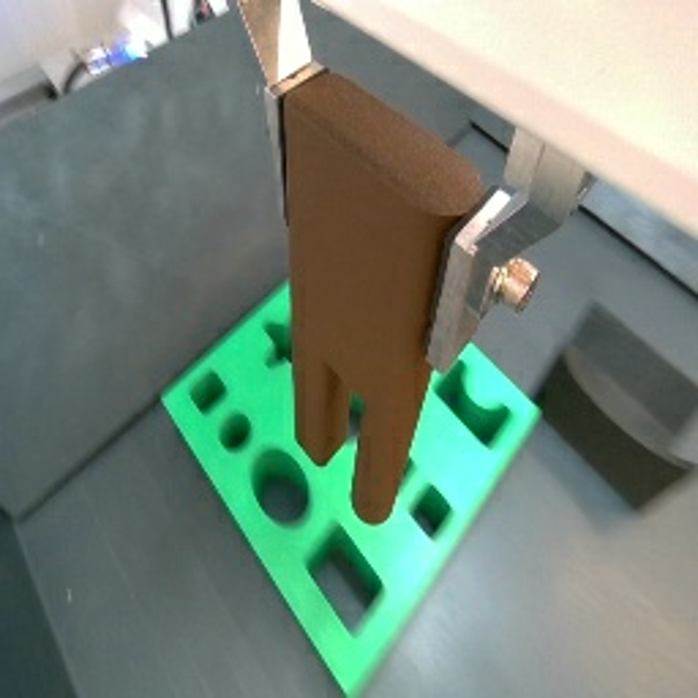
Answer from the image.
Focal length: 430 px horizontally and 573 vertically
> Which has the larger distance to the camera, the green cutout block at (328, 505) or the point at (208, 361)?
point at (208, 361)
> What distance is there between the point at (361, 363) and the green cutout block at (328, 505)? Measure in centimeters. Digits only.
19.0
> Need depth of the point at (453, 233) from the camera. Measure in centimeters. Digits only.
11.5
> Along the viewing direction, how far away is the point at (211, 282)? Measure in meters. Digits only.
0.449
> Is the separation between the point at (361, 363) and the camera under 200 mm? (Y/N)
Y
